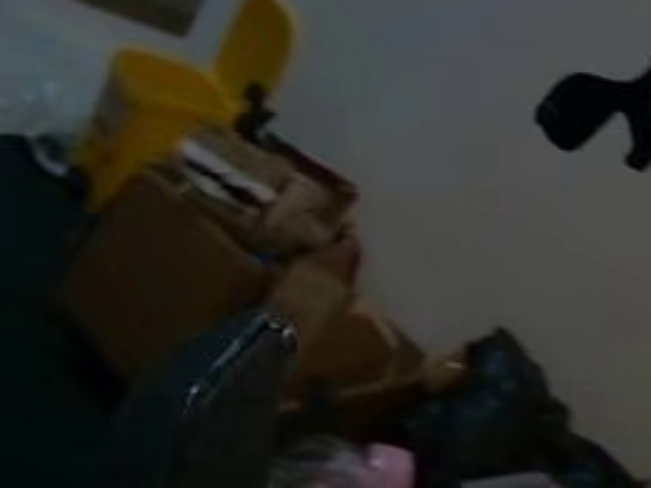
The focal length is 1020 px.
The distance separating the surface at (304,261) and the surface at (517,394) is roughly 34 centimetres.
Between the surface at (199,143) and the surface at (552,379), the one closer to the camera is the surface at (552,379).
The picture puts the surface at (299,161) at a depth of 138 centimetres.
